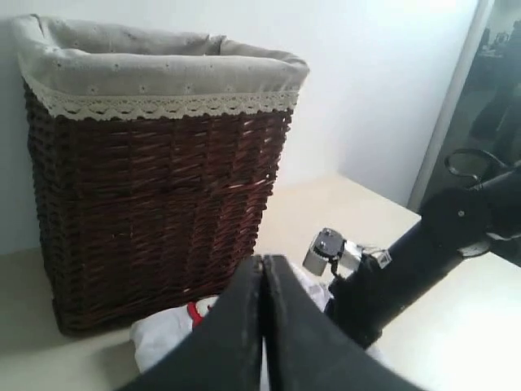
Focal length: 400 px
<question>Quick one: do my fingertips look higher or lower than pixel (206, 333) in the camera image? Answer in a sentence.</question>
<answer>In the camera image, the fingertips appear higher than pixel (206, 333).</answer>
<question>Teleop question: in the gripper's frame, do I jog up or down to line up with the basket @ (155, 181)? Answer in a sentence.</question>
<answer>In the tool frame, the vertical direction toward the basket @ (155, 181) is down.</answer>
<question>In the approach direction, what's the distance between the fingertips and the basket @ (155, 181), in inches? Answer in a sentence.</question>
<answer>For the fingertips to be even with the basket @ (155, 181), the arm must advance 12.9 inches.</answer>
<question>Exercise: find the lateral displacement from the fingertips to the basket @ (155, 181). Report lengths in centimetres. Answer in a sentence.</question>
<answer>The left-right offset of the basket @ (155, 181) with respect to the end effector is 12.1 centimetres to the left.</answer>
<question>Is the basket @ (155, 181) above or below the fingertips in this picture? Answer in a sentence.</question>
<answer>In the picture, the basket @ (155, 181) is above the fingertips.</answer>
